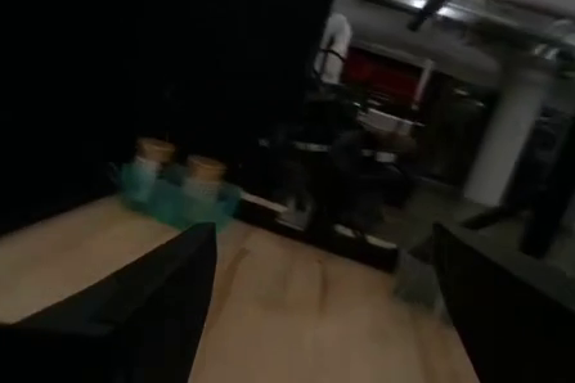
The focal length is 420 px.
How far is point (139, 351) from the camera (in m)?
0.063
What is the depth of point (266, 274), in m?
0.584
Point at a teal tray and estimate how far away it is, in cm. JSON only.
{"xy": [155, 197], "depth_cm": 67.3}
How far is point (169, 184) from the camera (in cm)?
67.3
